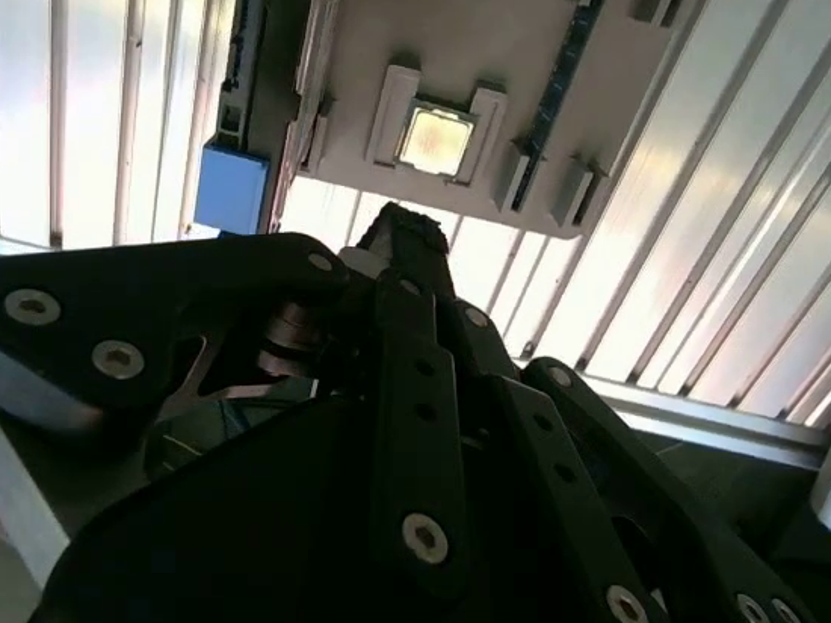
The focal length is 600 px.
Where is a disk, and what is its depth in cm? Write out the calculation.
Location: (236, 185)
Edges: (199, 185), (262, 197)
Size in pixels = sqrt((262 - 199)^2 + (197 - 185)^2) = 64 px
True size ≈ 2.1 cm
Distance = focal length * true size / size in pixels = 600 * 2.1 / 64 = 19.7 cm
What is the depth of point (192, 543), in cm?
6.2
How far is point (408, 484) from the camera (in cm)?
7.3
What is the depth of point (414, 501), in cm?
7.1
